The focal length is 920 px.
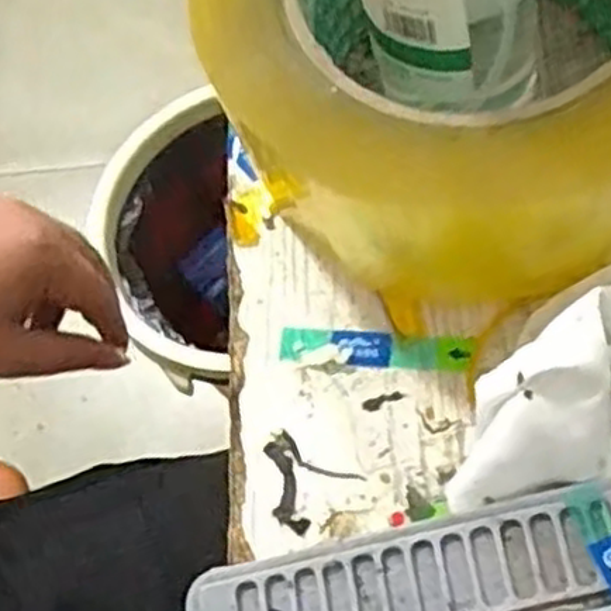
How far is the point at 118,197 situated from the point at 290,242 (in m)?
0.594

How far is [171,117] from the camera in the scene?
2.742 ft

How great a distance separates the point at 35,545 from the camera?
428 millimetres

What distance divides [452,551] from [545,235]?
0.238ft

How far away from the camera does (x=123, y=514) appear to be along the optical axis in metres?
0.434

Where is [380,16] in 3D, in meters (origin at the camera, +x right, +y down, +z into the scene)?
(0.017, -0.062, 0.203)

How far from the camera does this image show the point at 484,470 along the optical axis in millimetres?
196

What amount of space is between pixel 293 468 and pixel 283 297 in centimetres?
4.4

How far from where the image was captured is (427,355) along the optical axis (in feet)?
0.724

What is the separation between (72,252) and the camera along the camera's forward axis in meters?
0.441

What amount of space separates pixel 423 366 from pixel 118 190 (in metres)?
0.627

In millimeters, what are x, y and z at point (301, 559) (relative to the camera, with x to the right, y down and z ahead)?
(0, 56, 201)

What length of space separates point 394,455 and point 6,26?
128.0 cm

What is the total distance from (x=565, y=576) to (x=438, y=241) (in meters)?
0.080

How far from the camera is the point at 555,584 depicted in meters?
0.186

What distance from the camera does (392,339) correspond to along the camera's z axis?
223 millimetres

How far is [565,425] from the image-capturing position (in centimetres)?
18.9

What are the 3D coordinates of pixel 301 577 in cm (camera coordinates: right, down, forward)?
(-0.1, 6.0, 20.0)
